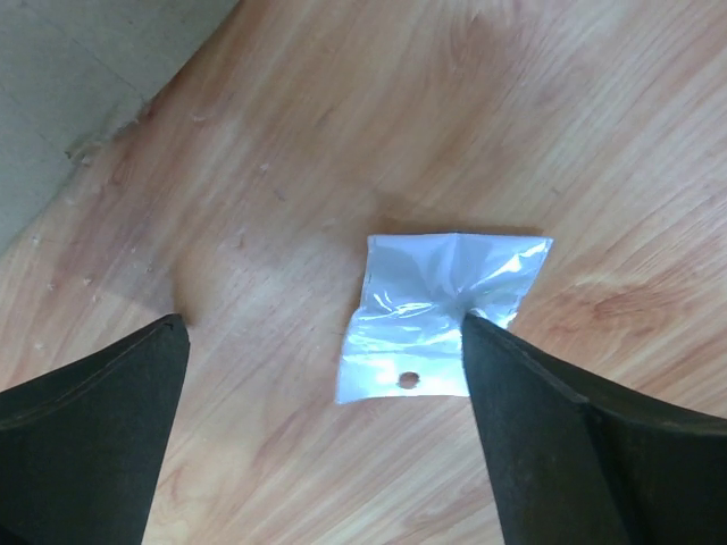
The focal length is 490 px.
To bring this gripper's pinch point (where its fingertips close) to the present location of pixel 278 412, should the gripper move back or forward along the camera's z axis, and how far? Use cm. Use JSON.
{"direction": "forward", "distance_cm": 3.0}

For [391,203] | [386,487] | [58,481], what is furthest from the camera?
[386,487]

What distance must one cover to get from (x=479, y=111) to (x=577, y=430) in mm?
71

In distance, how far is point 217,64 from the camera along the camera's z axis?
4.06 inches

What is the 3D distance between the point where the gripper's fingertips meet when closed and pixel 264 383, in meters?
0.033

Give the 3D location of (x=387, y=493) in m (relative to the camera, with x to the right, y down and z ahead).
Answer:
(0.010, 0.098, 0.217)

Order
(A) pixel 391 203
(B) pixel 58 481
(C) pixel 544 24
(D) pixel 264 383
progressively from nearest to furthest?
(B) pixel 58 481 → (C) pixel 544 24 → (A) pixel 391 203 → (D) pixel 264 383

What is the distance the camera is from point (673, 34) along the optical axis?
4.21 inches

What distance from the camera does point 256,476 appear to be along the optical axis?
8.03 inches

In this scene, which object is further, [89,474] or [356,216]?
[356,216]

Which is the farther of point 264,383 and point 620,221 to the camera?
point 264,383

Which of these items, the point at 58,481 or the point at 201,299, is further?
the point at 201,299

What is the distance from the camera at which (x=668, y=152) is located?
0.406ft

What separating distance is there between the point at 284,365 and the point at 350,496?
0.091m

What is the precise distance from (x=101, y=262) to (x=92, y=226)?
12 mm

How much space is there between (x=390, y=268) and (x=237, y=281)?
0.044 metres

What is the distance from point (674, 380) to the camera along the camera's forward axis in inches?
7.03

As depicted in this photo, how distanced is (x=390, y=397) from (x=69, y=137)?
12.9 cm

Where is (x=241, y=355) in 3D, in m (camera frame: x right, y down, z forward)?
(-0.041, 0.028, 0.159)

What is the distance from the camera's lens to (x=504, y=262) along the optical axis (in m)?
0.140

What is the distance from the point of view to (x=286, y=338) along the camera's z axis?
0.155 metres

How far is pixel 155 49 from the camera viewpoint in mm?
97

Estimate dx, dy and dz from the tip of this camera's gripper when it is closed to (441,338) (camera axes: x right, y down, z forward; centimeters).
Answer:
(4.2, 0.4, 0.9)

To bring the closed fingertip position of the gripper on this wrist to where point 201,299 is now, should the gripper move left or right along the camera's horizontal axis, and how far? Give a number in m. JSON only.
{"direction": "left", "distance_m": 0.031}

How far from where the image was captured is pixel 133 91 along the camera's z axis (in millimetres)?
102

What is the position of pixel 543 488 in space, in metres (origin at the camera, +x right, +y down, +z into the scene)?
(0.034, 0.041, 0.095)

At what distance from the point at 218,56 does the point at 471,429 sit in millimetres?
156
